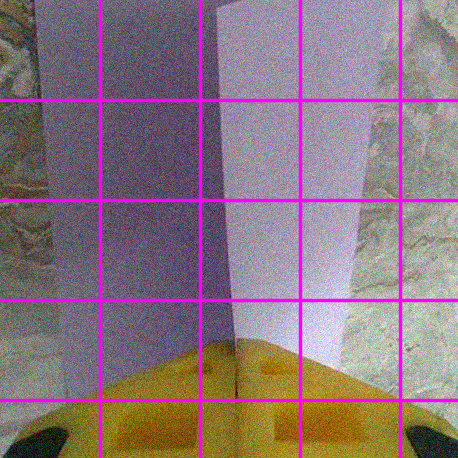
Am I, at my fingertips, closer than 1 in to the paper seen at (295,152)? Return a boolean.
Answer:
false
